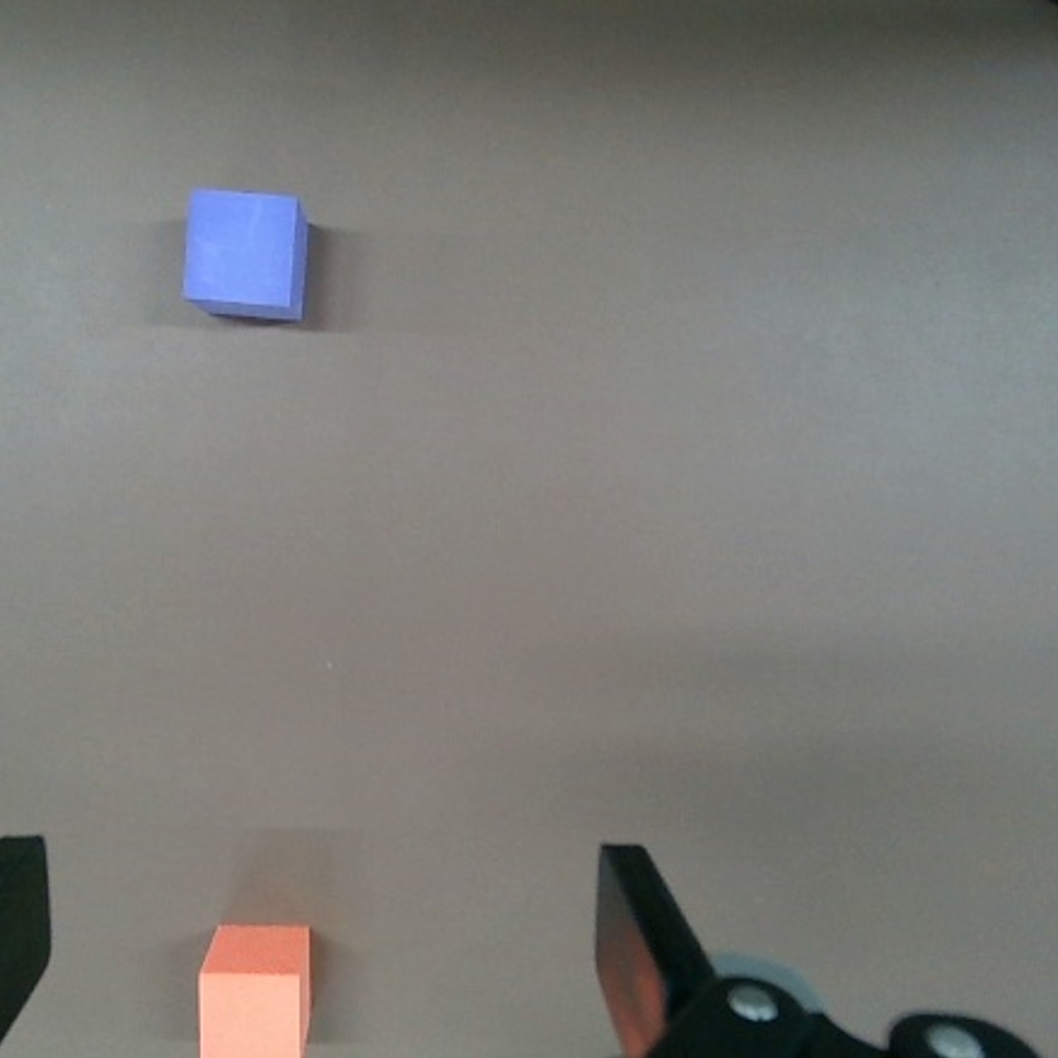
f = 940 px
Q1. Counting pixel columns from the left edge, does the orange block @ 254,977 come before the middle column?
A1. yes

Q2. If a printed copy of the photo were rotated by 180 degrees once, where would the orange block @ 254,977 be, left or right?
A2. right

